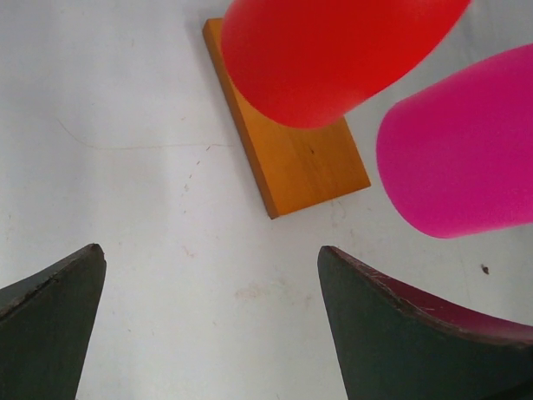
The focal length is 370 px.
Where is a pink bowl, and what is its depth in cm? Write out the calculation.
Location: (477, 138)
Edges: (471, 66), (503, 227)
Span in the image = √((503 - 471)² + (227 - 66)²) = 164 px
Physical span ≈ 7.5 cm
Distance = focal length · physical span / span in the image = 370 · 7.5 / 164 = 16.9 cm
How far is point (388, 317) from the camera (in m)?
0.089
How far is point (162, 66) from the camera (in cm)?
36.7
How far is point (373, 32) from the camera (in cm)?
12.7
